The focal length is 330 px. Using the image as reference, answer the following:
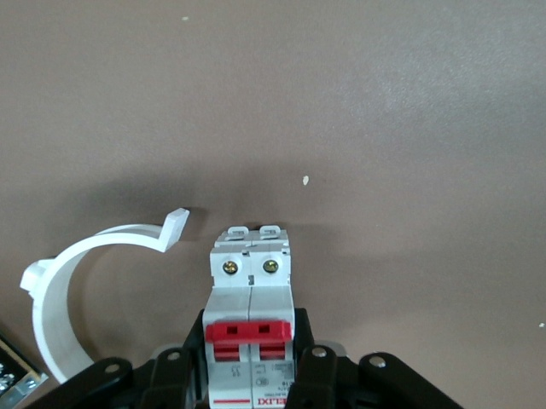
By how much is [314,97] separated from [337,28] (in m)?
0.035

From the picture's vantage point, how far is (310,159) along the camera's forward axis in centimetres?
18.0

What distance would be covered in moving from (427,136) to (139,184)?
0.162 metres

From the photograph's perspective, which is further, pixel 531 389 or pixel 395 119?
pixel 531 389

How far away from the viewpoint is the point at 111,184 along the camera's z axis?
192mm

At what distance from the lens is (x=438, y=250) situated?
7.27 inches

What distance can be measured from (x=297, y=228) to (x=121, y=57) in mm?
135

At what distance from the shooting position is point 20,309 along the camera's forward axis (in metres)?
0.214

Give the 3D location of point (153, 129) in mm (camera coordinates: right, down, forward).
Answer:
(-68, -43, 184)

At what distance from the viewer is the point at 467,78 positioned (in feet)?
0.545

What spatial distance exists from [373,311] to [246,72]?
0.503 ft

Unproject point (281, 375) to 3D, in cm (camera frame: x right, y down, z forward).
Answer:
(0.3, 6.9, 13.4)

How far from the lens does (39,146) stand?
0.191m

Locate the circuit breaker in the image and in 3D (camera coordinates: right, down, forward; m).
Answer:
[250,324], at (-0.010, 0.046, 0.127)

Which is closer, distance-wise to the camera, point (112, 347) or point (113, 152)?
point (113, 152)

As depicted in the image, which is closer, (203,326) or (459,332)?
(203,326)

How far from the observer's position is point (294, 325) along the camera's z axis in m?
0.131

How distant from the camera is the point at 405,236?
0.184 m
